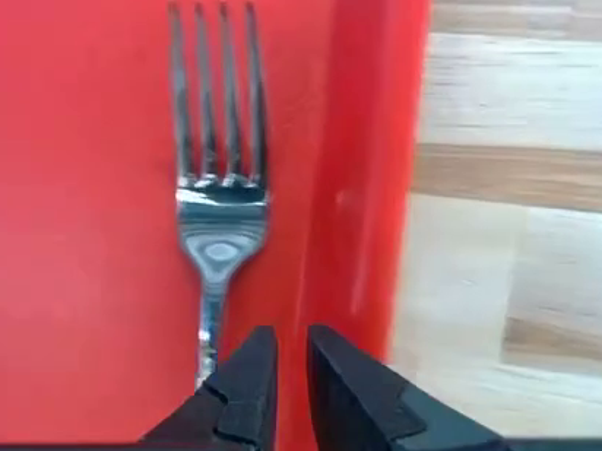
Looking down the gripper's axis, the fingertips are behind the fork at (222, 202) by 36 mm.
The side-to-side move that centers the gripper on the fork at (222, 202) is 18 mm to the left.
